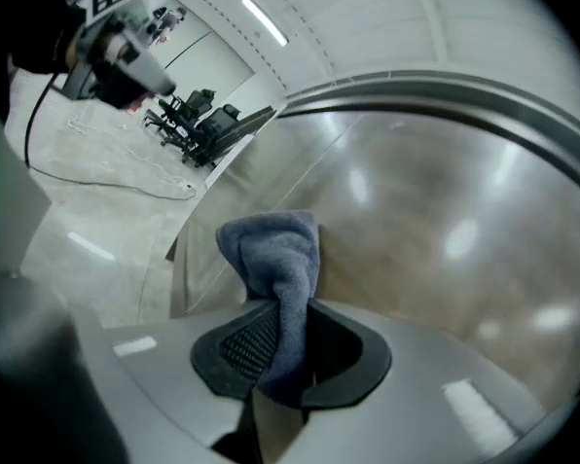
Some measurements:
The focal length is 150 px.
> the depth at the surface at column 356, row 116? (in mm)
Approx. 175 millimeters.
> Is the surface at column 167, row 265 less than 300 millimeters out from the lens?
No.
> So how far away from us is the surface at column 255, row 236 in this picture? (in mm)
Approx. 114 millimeters.
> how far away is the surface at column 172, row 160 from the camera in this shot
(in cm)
Approx. 126.0 centimeters.
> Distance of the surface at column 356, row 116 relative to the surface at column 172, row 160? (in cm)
Approx. 185.7 centimeters.
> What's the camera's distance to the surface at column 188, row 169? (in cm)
Approx. 148.4 centimeters.
